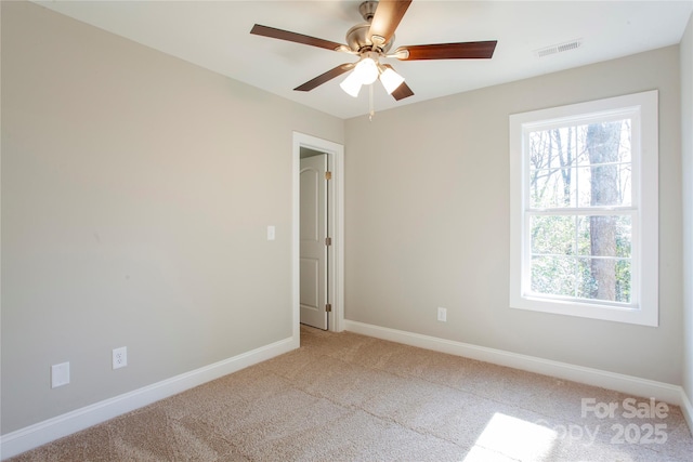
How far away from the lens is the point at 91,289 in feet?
6.90

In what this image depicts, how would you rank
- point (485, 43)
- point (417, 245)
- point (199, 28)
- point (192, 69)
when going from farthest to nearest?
point (417, 245), point (192, 69), point (199, 28), point (485, 43)

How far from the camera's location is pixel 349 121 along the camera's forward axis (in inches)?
156

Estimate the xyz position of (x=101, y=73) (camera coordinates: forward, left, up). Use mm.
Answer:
(2139, 1519, 979)

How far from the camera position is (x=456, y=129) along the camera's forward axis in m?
3.19

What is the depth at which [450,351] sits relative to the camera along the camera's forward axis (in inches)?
128

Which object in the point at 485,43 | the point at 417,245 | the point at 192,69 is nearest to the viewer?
the point at 485,43

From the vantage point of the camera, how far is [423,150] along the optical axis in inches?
134

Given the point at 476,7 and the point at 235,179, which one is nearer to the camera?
the point at 476,7

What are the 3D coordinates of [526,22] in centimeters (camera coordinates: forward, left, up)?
(205, -107, 124)

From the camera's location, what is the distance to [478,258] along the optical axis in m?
3.10

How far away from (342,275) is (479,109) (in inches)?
87.4

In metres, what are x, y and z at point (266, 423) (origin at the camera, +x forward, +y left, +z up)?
(2.11, 0.49, -1.18)

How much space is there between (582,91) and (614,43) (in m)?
0.38

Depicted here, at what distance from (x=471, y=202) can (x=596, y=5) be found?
1588 millimetres

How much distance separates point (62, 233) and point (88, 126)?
2.16 ft

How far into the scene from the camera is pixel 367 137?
12.5 feet

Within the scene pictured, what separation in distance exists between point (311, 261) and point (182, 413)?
220 centimetres

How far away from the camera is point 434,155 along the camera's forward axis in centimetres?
333

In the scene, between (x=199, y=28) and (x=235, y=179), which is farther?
(x=235, y=179)

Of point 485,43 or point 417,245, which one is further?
point 417,245

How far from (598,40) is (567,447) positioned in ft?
8.17

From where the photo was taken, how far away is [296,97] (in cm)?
330
